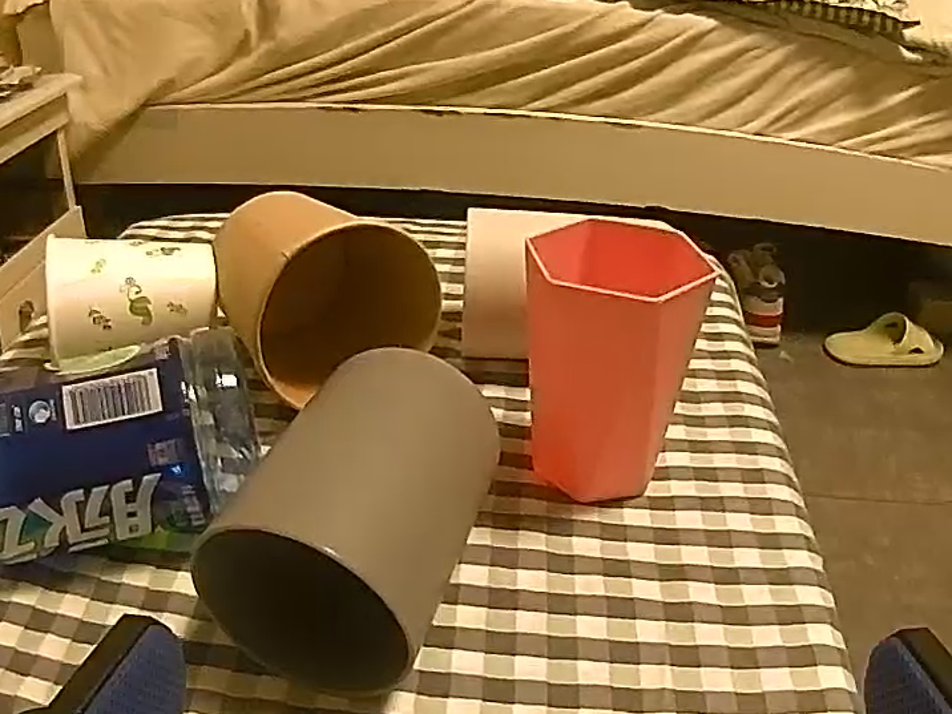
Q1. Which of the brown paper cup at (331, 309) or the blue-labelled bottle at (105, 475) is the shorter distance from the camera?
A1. Looks like the blue-labelled bottle.

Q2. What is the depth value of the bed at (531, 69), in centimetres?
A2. Depth: 118.0 cm.

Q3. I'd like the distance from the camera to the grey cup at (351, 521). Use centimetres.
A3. I'd say 21.4 cm.

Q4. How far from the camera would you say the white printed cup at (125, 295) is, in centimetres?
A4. 33.4 cm from the camera.

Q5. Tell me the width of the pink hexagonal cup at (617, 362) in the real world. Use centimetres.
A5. I'd estimate 5.9 cm.

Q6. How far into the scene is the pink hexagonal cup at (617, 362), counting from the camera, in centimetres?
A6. 28.1 cm, roughly.

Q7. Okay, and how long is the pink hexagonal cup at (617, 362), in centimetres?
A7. It's 10.9 cm long.

